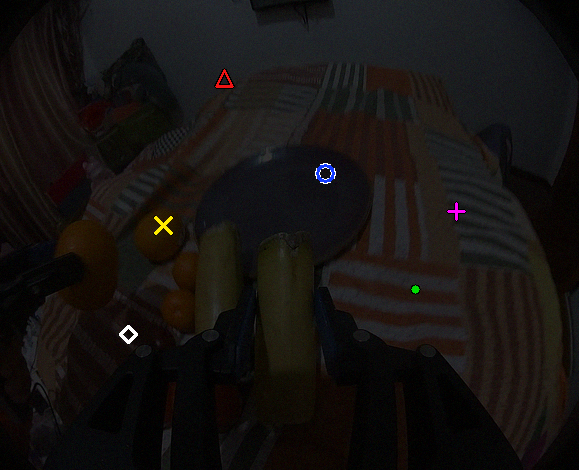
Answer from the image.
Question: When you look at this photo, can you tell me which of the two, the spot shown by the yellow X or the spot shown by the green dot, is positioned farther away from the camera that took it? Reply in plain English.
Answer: Probably the spot shown by the yellow X.

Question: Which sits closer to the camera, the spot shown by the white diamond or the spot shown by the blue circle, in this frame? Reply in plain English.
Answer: That's the spot shown by the white diamond.

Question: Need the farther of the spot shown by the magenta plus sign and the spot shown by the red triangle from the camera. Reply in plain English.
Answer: That would be the spot shown by the red triangle.

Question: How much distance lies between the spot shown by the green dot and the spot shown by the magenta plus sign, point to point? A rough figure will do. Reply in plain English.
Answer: My estimate is 11 centimeters.

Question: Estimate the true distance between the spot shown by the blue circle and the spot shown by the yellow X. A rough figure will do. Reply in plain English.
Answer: It's about 19 centimeters.

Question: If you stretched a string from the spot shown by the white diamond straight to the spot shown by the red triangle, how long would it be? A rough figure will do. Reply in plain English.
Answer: I'd say 145 centimeters.

